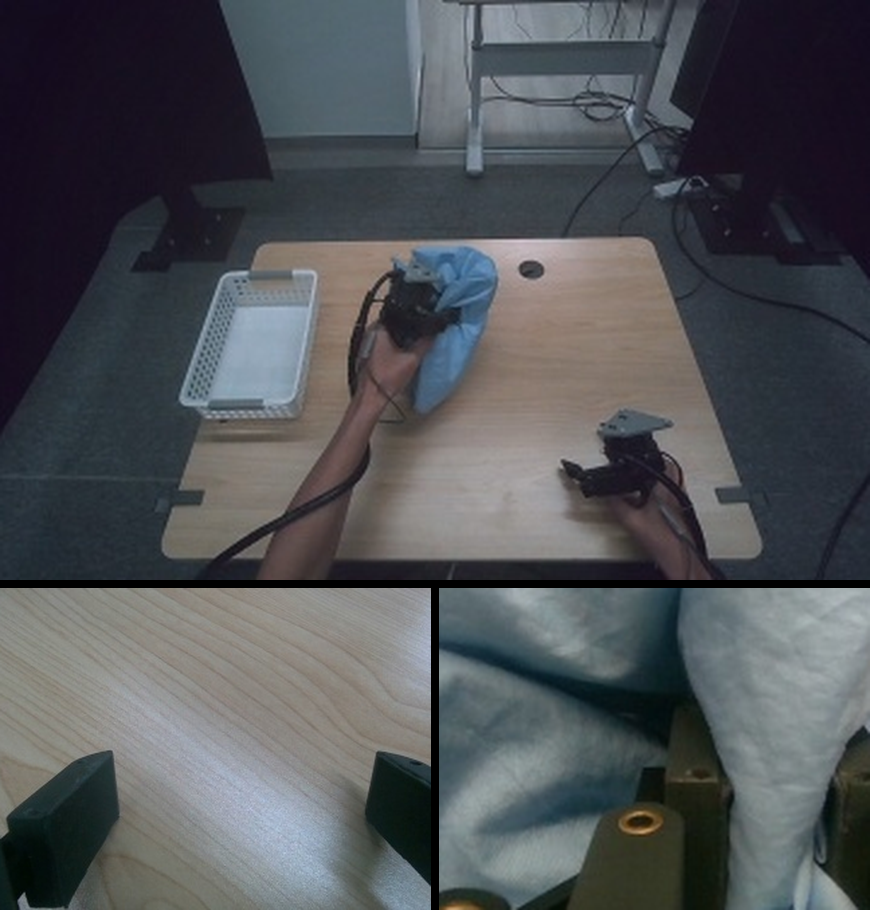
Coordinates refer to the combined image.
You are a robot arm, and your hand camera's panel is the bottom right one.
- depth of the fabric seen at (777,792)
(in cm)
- 8.4 cm
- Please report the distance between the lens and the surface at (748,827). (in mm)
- 86 mm
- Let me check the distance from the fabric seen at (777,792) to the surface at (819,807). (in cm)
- 0.8 cm
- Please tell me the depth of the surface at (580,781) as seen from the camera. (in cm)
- 13.5 cm
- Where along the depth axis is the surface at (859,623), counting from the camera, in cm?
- 7.8 cm
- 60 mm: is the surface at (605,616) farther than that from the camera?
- Yes
